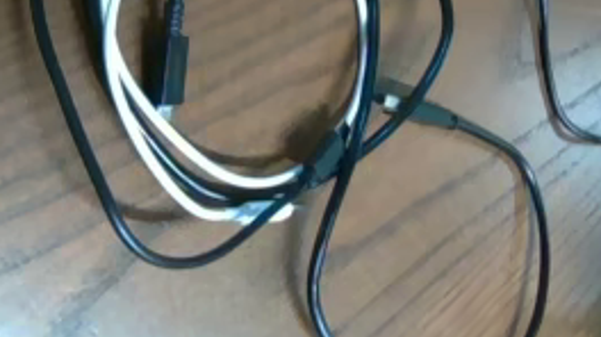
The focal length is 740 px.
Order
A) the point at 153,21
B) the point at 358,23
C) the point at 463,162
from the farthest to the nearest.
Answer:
the point at 463,162 > the point at 358,23 > the point at 153,21

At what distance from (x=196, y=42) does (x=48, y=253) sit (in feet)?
0.255

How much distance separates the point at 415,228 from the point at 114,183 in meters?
0.128

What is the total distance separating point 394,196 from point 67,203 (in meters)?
0.128

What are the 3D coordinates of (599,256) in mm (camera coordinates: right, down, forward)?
(148, 43, 374)

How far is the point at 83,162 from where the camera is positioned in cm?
21.2

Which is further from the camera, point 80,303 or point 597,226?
point 597,226

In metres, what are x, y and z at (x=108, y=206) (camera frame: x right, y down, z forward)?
(-0.055, 0.011, 0.212)

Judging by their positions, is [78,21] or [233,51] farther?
[233,51]

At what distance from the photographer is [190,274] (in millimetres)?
236

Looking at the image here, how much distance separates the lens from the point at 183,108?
0.756ft

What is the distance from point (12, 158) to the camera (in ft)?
0.657

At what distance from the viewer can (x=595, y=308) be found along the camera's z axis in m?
0.373

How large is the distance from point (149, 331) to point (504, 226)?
0.169m

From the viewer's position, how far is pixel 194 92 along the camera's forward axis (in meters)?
0.232

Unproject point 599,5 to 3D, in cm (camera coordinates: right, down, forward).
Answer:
(14.7, -8.0, 36.1)

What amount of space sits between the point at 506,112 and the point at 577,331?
0.390 ft

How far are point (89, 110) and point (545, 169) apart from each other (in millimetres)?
218

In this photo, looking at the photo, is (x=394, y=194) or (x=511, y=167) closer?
(x=394, y=194)

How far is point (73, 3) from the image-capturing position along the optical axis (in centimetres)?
20.7

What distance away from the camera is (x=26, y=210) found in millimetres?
204

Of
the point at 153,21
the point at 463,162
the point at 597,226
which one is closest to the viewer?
the point at 153,21

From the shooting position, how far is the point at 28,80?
20.1 cm
